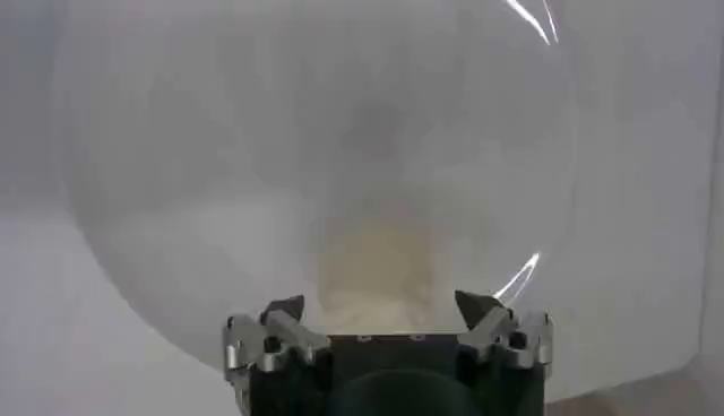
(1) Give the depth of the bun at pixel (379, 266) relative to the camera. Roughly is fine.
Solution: about 0.25m
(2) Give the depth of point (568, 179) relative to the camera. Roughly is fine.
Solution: about 0.28m
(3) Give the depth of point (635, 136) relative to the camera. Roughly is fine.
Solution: about 0.29m
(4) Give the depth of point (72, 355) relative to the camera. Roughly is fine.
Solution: about 0.22m
